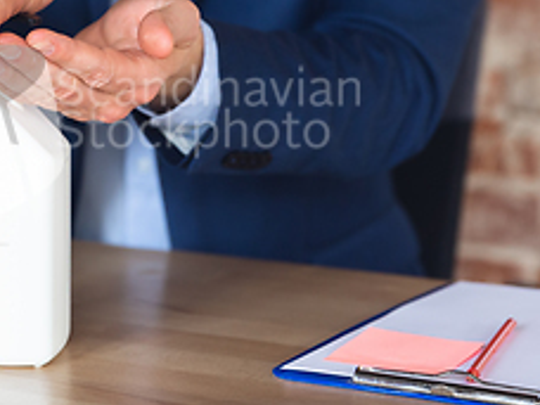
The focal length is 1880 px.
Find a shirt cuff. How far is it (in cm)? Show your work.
Position in the image: (193, 105)
Opposite edges: (174, 145), (216, 39)
Apparent size = sqrt((216 - 174)^2 + (145 - 39)^2) = 114 px
True size: about 8.2 cm
Distance = focal length * true size / apparent size = 1880 * 8.2 / 114 = 135.2 cm
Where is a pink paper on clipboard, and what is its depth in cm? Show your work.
Position in the image: (403, 351)
Opposite edges: (325, 358), (474, 354)
Apparent size = sqrt((474 - 325)^2 + (358 - 354)^2) = 149 px
True size: about 8.8 cm
Distance = focal length * true size / apparent size = 1880 * 8.8 / 149 = 111.0 cm
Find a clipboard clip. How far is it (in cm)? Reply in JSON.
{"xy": [453, 387], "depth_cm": 104.4}
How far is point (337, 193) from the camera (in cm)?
164.6
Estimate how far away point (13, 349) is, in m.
1.085
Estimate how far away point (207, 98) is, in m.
1.336
